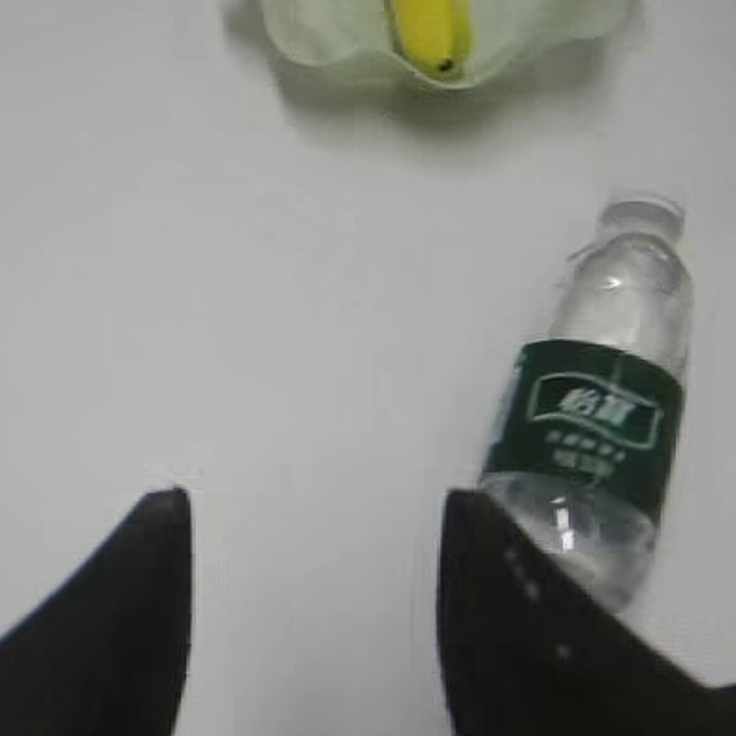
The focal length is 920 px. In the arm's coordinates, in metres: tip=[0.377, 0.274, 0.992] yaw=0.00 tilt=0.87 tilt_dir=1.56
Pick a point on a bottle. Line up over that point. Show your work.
Bottle: at (592, 420)
Where the gripper would land: (289, 729)
Offset right in the image ≈ 0.100 m
Offset up in the image ≈ 0.092 m
Image right, in the arm's axes = (cos(yaw), sin(yaw)) = (cos(0.00), sin(0.00)) = (1.000, 0.000)
Image up, in the arm's axes = (-sin(yaw), cos(yaw)) = (0.000, 1.000)
Move = offset right * image right + offset up * image up = 0.100 * (1.000, 0.000) + 0.092 * (0.000, 1.000) = (0.100, 0.092) m
Target = tip + move = (0.377, 0.274) + (0.100, 0.092) = (0.477, 0.366) m
Length of the move = sqrt(0.100^2 + 0.092^2) = 0.136 m
Lined up to begin with (within 0.02 m)? 0.136 >= 0.02, so no
